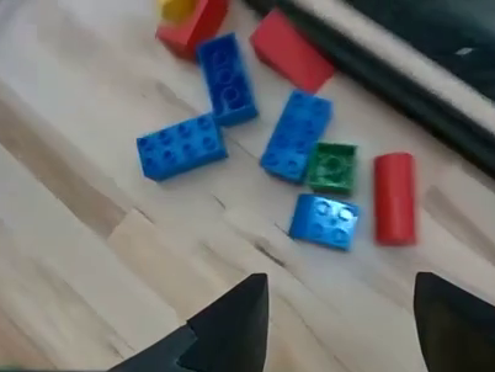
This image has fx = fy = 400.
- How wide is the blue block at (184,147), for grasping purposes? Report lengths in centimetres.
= 3.6
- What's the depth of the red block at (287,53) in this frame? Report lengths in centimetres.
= 30.3
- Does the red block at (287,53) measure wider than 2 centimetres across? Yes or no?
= Yes.
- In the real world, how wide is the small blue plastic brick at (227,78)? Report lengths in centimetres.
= 3.3
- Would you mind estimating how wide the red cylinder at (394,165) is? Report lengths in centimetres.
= 2.6
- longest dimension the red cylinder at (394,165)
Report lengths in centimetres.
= 6.2
